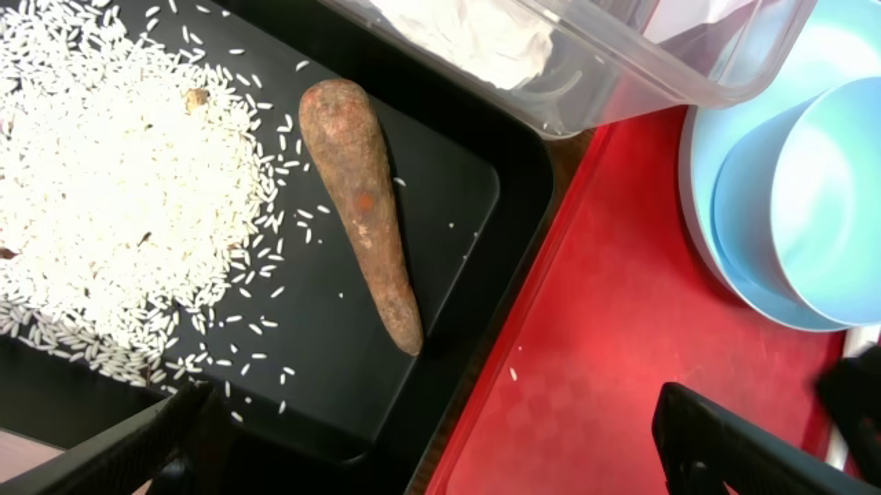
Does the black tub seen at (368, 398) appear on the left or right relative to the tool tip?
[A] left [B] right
[A] left
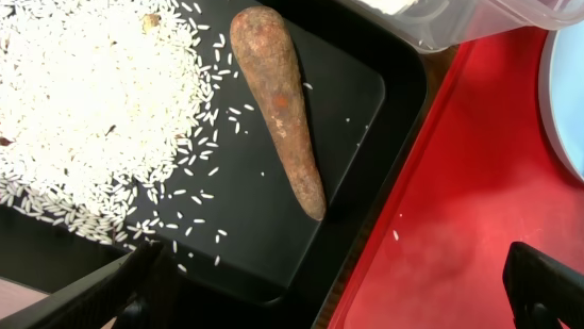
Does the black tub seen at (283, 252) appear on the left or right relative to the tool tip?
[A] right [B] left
[B] left
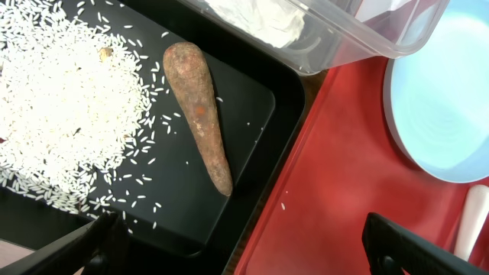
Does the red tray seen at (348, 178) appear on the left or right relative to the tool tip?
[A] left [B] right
[B] right
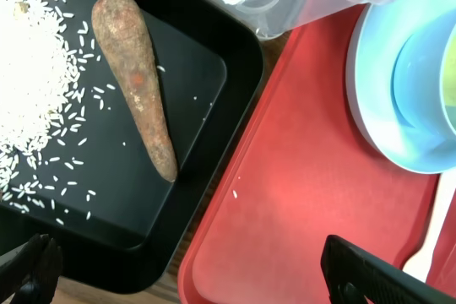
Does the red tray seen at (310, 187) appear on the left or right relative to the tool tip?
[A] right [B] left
[A] right
